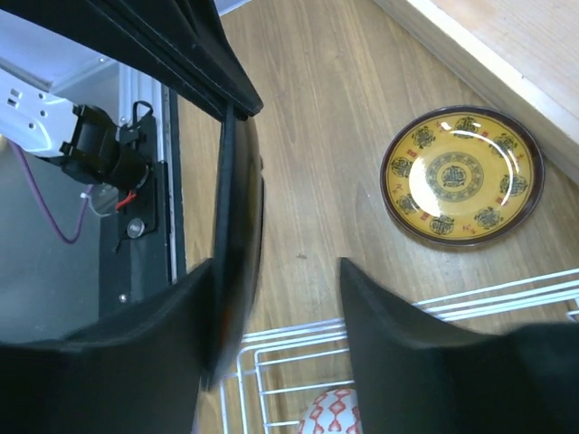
Along the viewing direction, how far away is the point at column 361, row 215? No need to be exact.
Answer: About 400 millimeters
Between the point at column 561, row 136 and the point at column 269, row 113, which is nearer the lens?
Answer: The point at column 561, row 136
Seen from the camera, which is farther off, the point at column 534, row 259 or the point at column 219, row 124?
Answer: The point at column 219, row 124
Need the closer of the point at column 164, row 60 and the yellow-patterned plate located at column 461, row 176 to the camera.
Answer: The point at column 164, row 60
How far is the point at column 269, row 113 to the yellow-patterned plate located at column 461, row 176? No need to be exact.
Answer: About 259 millimeters
